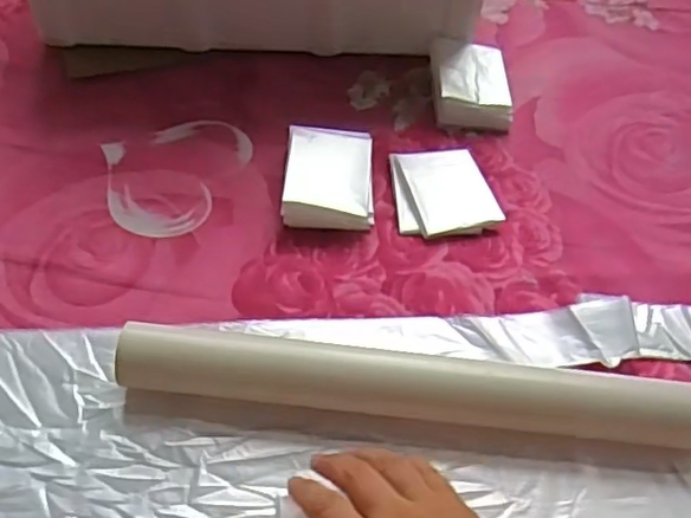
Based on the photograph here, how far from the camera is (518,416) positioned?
409 mm

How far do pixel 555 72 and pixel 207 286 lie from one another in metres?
0.382

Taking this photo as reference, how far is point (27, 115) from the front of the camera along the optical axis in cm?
56.6

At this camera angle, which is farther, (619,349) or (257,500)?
(619,349)

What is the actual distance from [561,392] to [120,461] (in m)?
0.260

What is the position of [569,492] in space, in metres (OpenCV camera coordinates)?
(0.131, 0.136, 0.403)

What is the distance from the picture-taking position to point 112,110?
1.905 ft

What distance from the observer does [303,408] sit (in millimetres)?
418

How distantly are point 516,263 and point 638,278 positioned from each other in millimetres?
90

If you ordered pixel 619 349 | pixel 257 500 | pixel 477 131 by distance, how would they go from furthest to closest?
pixel 477 131 → pixel 619 349 → pixel 257 500

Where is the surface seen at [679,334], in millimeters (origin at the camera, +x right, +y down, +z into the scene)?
(228, 51, 472)

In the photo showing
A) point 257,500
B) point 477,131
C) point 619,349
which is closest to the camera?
point 257,500

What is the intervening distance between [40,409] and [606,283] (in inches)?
15.31

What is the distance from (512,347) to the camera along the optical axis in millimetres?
459

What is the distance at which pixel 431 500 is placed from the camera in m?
0.328

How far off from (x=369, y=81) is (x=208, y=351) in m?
0.318

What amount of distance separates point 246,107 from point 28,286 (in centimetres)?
23.0

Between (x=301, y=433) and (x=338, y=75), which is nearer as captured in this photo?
(x=301, y=433)

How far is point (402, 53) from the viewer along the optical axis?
0.644 m

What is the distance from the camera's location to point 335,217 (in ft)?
1.643

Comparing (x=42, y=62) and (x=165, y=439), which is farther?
(x=42, y=62)

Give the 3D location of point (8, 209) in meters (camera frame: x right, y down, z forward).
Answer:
(-0.245, -0.036, 0.503)

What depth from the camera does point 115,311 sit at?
0.462 m
